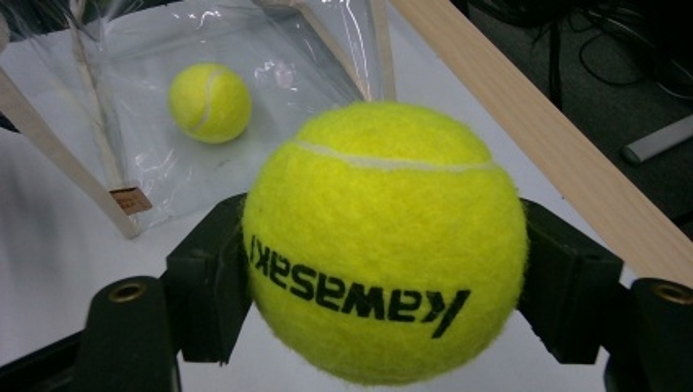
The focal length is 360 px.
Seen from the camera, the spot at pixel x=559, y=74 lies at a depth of 133.0 cm.
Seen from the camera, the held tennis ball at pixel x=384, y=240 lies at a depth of 6.2 cm.
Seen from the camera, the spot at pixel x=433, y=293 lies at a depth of 6.3 cm.
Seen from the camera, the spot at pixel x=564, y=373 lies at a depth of 25.7 cm.
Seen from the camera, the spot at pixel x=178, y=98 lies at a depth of 27.6 cm.
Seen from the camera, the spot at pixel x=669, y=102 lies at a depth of 129.8 cm.
